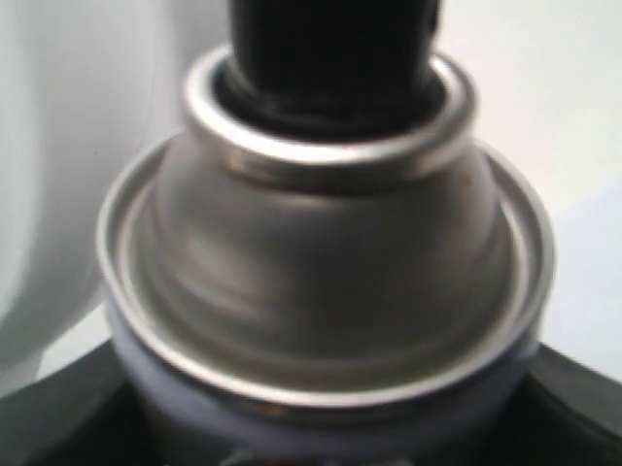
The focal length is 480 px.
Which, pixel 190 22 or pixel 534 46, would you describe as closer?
pixel 534 46

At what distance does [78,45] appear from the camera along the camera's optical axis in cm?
66.8

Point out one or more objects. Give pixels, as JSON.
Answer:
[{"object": "small silver metal spray can", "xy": [321, 263]}, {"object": "small black plastic nozzle", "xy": [330, 39]}]

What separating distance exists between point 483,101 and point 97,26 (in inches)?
21.07

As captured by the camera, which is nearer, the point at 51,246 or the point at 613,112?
the point at 613,112

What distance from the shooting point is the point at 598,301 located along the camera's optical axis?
261 mm

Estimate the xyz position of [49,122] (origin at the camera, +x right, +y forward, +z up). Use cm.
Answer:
(-39.8, 73.9, 13.6)

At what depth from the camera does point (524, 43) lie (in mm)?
373

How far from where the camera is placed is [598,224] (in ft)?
0.909

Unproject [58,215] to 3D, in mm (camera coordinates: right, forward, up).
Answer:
(-450, 868, -6)

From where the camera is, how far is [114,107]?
74.7 cm

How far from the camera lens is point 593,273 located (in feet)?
0.882

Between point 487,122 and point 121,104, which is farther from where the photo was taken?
point 121,104

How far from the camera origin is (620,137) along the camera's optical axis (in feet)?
0.949

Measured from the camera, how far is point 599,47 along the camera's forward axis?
32.3 cm

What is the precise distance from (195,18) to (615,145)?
1.871ft

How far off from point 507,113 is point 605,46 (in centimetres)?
7.2

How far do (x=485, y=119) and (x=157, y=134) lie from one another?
58.3 cm
